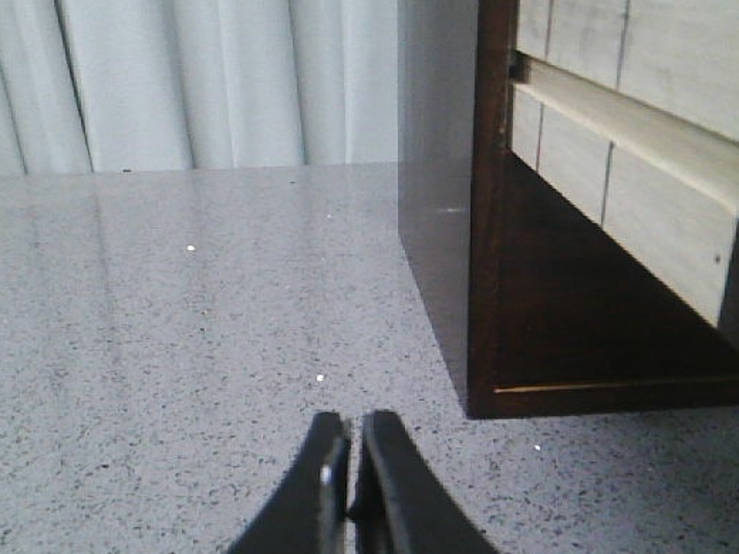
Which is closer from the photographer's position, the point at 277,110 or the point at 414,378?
the point at 414,378

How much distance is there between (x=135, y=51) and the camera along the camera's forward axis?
2.266ft

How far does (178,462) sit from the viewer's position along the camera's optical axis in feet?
0.92

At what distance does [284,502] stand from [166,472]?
8.20 inches

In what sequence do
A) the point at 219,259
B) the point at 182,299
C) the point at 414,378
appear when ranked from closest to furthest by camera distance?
the point at 414,378 → the point at 182,299 → the point at 219,259

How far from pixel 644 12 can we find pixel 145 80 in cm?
63.5

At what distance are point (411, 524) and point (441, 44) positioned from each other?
265 mm

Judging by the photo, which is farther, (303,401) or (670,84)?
(303,401)

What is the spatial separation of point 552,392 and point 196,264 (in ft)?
0.91

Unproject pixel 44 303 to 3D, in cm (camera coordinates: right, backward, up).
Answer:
(-20.0, -43.1, -1.6)

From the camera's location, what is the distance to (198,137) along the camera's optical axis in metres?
0.74

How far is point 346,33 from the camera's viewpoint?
2.313 ft

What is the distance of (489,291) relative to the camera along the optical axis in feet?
0.91

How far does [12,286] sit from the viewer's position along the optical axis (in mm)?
457

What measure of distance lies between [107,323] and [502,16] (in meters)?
0.28

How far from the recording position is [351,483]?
0.634ft

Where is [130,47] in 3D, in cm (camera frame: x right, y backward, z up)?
(-23.7, -68.9, 22.7)

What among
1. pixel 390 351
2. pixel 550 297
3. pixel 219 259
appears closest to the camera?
pixel 550 297

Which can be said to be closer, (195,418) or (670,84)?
(670,84)

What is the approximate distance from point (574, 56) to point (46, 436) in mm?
254

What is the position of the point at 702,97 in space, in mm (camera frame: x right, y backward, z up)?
(63, -134, 34)

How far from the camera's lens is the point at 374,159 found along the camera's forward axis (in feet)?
2.49

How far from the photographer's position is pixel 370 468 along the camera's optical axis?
0.10 meters
